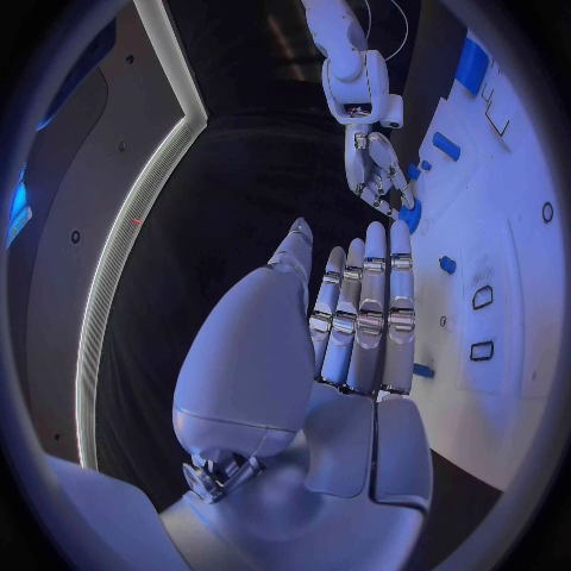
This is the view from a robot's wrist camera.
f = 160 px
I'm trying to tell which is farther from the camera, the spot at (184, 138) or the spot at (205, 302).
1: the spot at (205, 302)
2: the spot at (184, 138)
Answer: 2
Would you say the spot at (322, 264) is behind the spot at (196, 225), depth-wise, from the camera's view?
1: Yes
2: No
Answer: 2
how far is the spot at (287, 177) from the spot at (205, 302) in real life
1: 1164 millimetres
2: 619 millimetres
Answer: 2
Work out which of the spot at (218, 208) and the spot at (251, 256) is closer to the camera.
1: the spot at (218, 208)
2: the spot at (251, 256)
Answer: 2
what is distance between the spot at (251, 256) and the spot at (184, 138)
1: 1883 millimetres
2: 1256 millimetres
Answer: 2
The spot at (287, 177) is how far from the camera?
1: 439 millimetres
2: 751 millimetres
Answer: 2
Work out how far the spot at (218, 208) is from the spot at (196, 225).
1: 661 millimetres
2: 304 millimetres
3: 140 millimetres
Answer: 3
